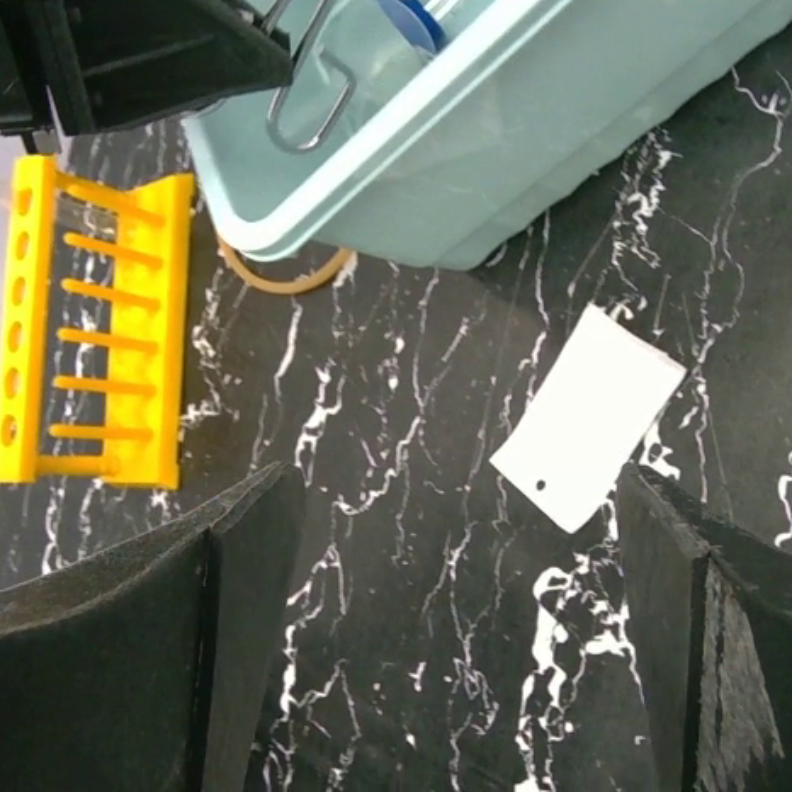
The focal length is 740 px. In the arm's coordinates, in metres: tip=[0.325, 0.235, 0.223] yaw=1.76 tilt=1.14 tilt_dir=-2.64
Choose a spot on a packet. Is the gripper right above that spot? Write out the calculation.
Packet: at (590, 415)
Spot straight below the gripper: (739, 497)
Error right in the picture ≈ -0.066 m
Error up in the picture ≈ 0.041 m
Picture right, in the arm's axes = (cos(yaw), sin(yaw)) = (cos(1.76), sin(1.76)) = (-0.188, 0.982)
Picture up, in the arm's axes = (-sin(yaw), cos(yaw)) = (-0.982, -0.188)
Move = error right · picture right + error up · picture up = -0.066 · (-0.188, 0.982) + 0.041 · (-0.982, -0.188) = (-0.028, -0.073) m
Goal = tip + move = (0.325, 0.235) + (-0.028, -0.073) = (0.297, 0.162) m
Distance to move = √((-0.028)² + (-0.073)²) = 0.078 m
Lined up (within 0.02 m)? 0.078 ≥ 0.02, so no
